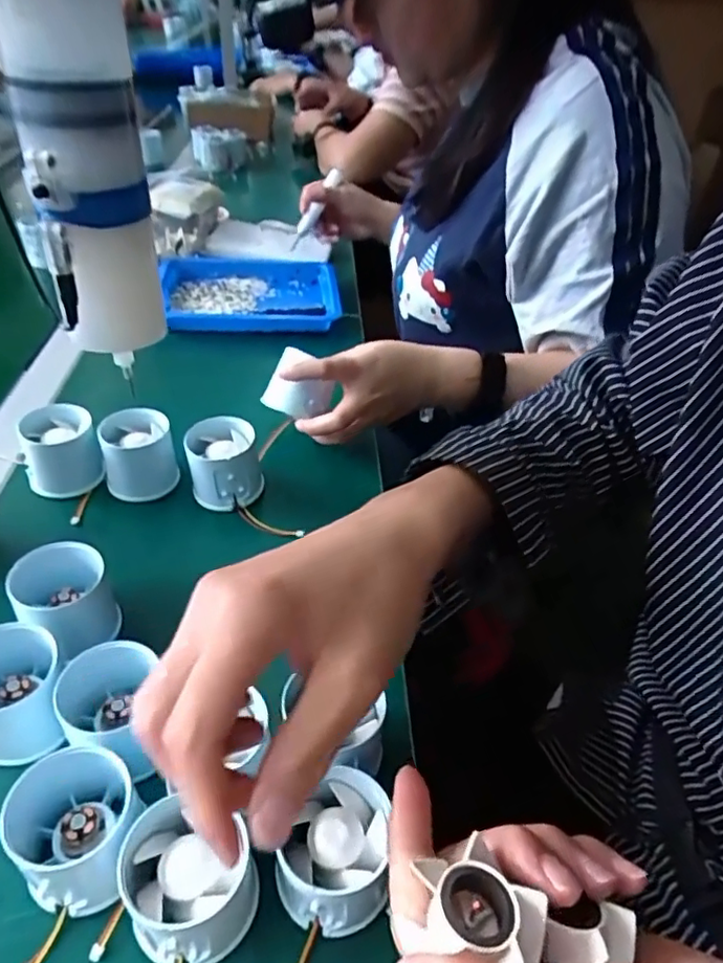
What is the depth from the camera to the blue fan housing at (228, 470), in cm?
47.6
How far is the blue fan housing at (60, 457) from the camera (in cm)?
47.9
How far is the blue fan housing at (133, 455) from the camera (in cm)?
47.8
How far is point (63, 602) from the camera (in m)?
0.34
